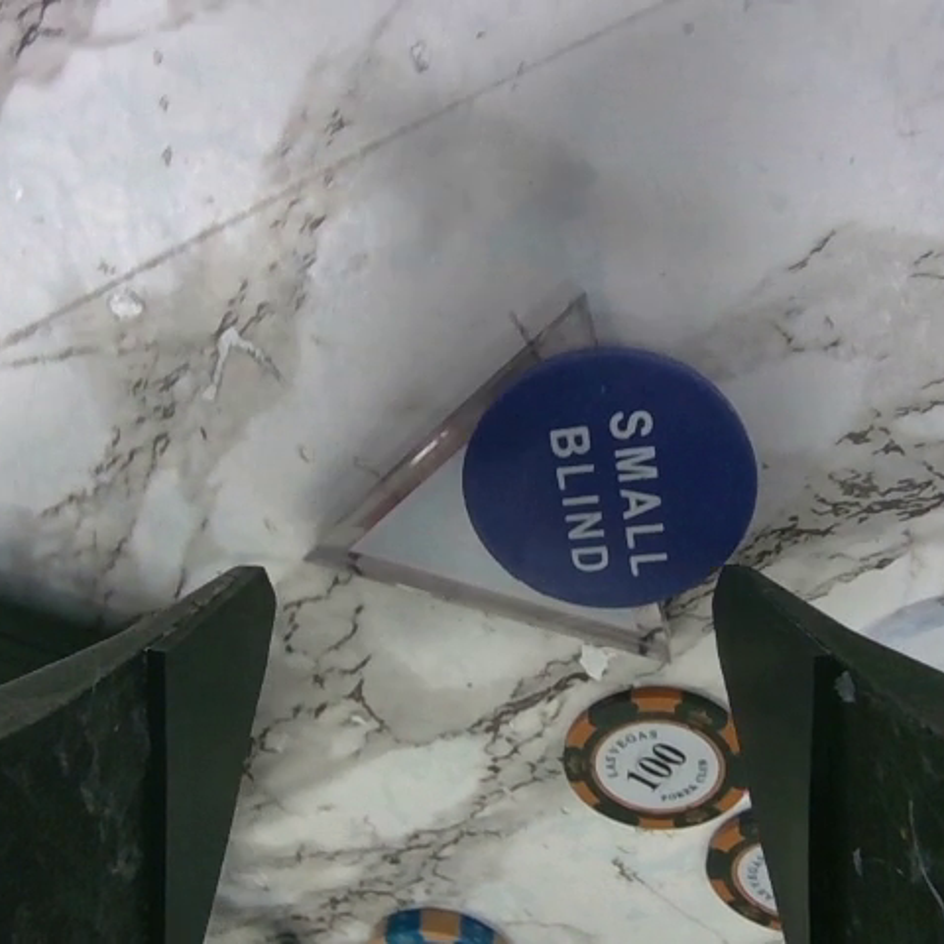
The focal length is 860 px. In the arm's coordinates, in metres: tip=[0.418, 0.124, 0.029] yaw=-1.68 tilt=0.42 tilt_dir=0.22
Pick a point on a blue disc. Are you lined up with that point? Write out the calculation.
Blue disc: at (610, 463)
Where the gripper would land: (496, 583)
Error right in the image ≈ 0.018 m
Error up in the image ≈ 0.024 m
Image right, in the arm's axes = (cos(yaw), sin(yaw)) = (cos(-1.68), sin(-1.68)) = (-0.109, -0.994)
Image up, in the arm's axes = (-sin(yaw), cos(yaw)) = (0.994, -0.109)
Move = error right × image right + error up × image up = 0.018 × (-0.109, -0.994) + 0.024 × (0.994, -0.109) = (0.022, -0.021) m
Goal = tip + move = (0.418, 0.124) + (0.022, -0.021) = (0.440, 0.103) m
Distance to move = √(0.022² + (-0.021)²) = 0.030 m
Lined up (within 0.02 m)? 0.030 ≥ 0.02, so no
